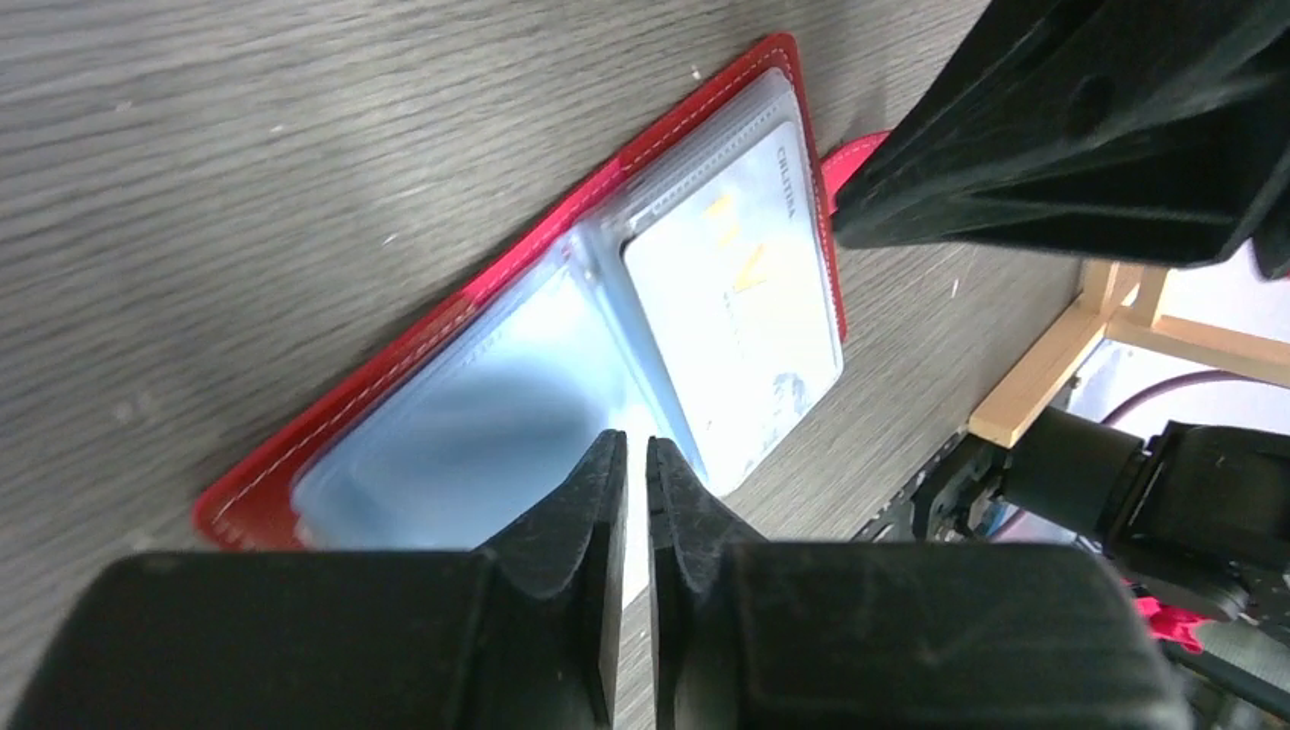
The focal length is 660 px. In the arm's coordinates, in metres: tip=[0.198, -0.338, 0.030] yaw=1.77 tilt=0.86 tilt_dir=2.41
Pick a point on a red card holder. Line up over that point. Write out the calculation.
Red card holder: at (244, 516)
Going straight down, the gripper lands at: (589, 423)
Offset right in the image ≈ -0.075 m
Offset up in the image ≈ 0.010 m (as if seen from straight overhead; perspective puts the point's pixel below the landing spot)
Image right, in the arm's axes = (cos(yaw), sin(yaw)) = (cos(1.77), sin(1.77)) = (-0.198, 0.980)
Image up, in the arm's axes = (-sin(yaw), cos(yaw)) = (-0.980, -0.198)
Move = offset right × image right + offset up × image up = -0.075 × (-0.198, 0.980) + 0.010 × (-0.980, -0.198) = (0.005, -0.075) m
New position = tip + move = (0.198, -0.338) + (0.005, -0.075) = (0.203, -0.413) m
Length of the move = √(0.005² + (-0.075)²) = 0.075 m
Lined up to begin with (within 0.02 m)? 0.075 ≥ 0.02, so no
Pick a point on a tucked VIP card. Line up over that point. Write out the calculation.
Tucked VIP card: at (727, 269)
Going straight down, the gripper lands at: (589, 423)
Offset right in the image ≈ 0.027 m
Offset up in the image ≈ 0.036 m
Image right, in the arm's axes = (cos(yaw), sin(yaw)) = (cos(1.77), sin(1.77)) = (-0.198, 0.980)
Image up, in the arm's axes = (-sin(yaw), cos(yaw)) = (-0.980, -0.198)
Move = offset right × image right + offset up × image up = 0.027 × (-0.198, 0.980) + 0.036 × (-0.980, -0.198) = (-0.041, 0.019) m
New position = tip + move = (0.198, -0.338) + (-0.041, 0.019) = (0.157, -0.319) m
Length of the move = √((-0.041)² + 0.019²) = 0.045 m
Lined up to begin with (within 0.02 m)? 0.045 ≥ 0.02, so no
